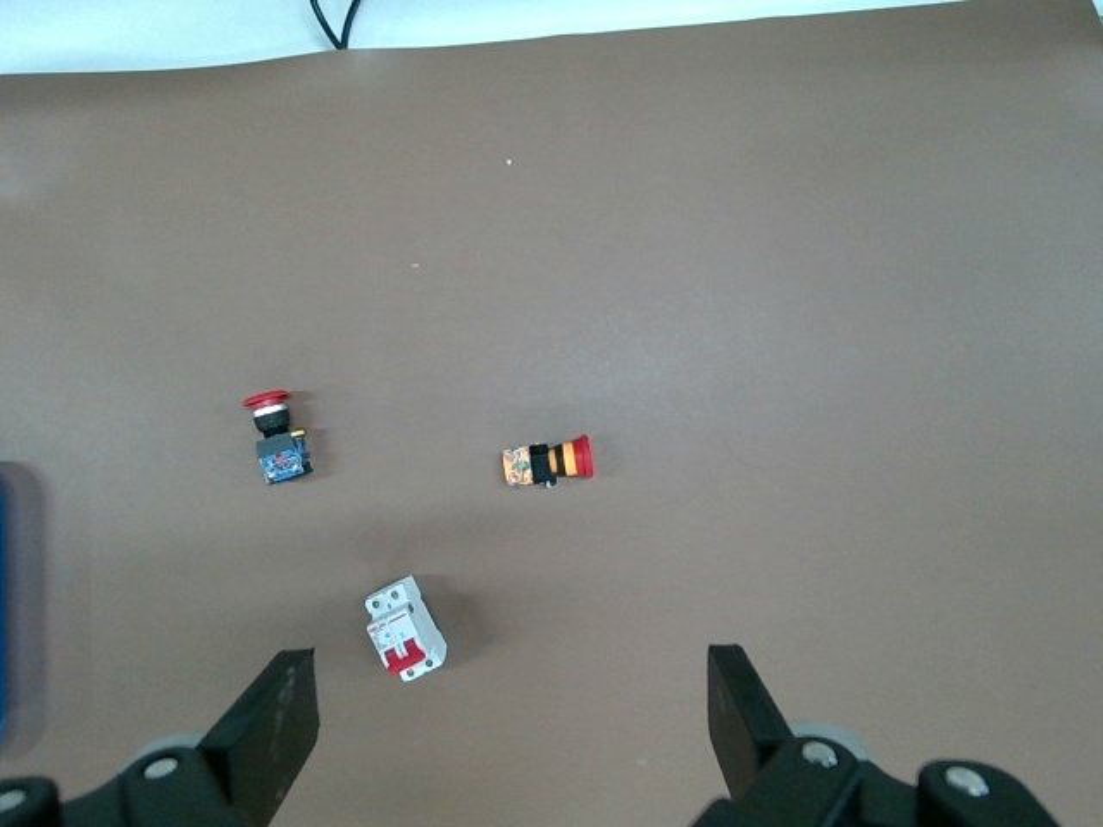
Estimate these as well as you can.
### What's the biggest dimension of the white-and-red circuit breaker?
about 8.0 cm

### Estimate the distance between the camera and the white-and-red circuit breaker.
about 53.6 cm

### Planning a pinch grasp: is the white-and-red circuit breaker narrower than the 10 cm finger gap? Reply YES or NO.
YES

